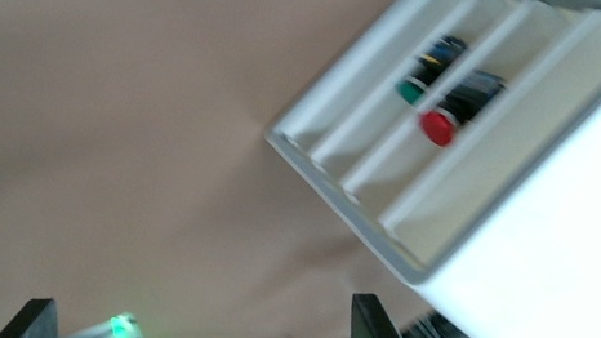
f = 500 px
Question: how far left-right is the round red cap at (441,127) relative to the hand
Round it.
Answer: Right 19 centimetres

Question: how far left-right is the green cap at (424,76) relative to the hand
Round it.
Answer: Right 20 centimetres

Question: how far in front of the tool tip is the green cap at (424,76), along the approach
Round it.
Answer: Approximately 35 centimetres

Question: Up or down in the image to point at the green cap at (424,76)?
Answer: Up

